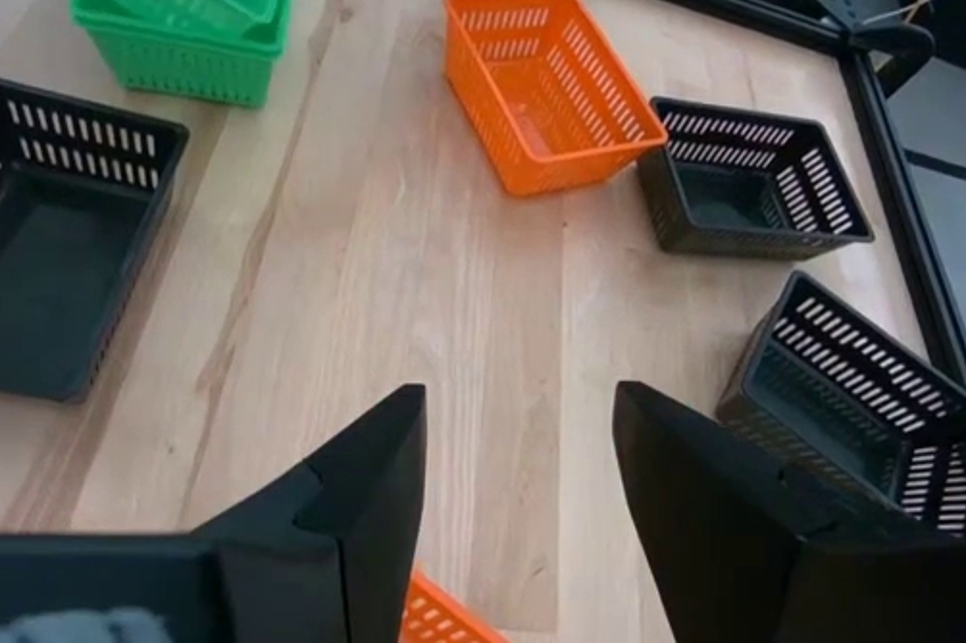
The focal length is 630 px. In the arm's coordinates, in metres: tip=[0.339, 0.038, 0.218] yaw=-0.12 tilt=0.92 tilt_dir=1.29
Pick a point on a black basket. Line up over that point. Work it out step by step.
Black basket: at (0, 228)
Going straight down, the gripper lands at: (380, 576)
Gap right in the picture ≈ -0.216 m
Gap up in the picture ≈ 0.160 m
Picture right, in the arm's axes = (cos(yaw), sin(yaw)) = (cos(-0.12), sin(-0.12)) = (0.993, -0.120)
Picture up, in the arm's axes = (-sin(yaw), cos(yaw)) = (0.120, 0.993)
Move = gap right × picture right + gap up × picture up = -0.216 × (0.993, -0.120) + 0.160 × (0.120, 0.993) = (-0.195, 0.185) m
Target = tip + move = (0.339, 0.038) + (-0.195, 0.185) = (0.144, 0.223) m
Length of the move = √((-0.195)² + 0.185²) = 0.269 m
Lined up before the move (within 0.02 m)? 0.269 ≥ 0.02, so no
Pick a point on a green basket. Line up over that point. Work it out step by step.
Green basket: at (162, 58)
Going straight down, the gripper lands at: (380, 576)
Gap right in the picture ≈ -0.151 m
Gap up in the picture ≈ 0.262 m
Picture right, in the arm's axes = (cos(yaw), sin(yaw)) = (cos(-0.12), sin(-0.12)) = (0.993, -0.120)
Picture up, in the arm's axes = (-sin(yaw), cos(yaw)) = (0.120, 0.993)
Move = gap right × picture right + gap up × picture up = -0.151 × (0.993, -0.120) + 0.262 × (0.120, 0.993) = (-0.119, 0.278) m
Target = tip + move = (0.339, 0.038) + (-0.119, 0.278) = (0.220, 0.316) m
Length of the move = √((-0.119)² + 0.278²) = 0.302 m
Lined up before the move (within 0.02 m)? 0.302 ≥ 0.02, so no
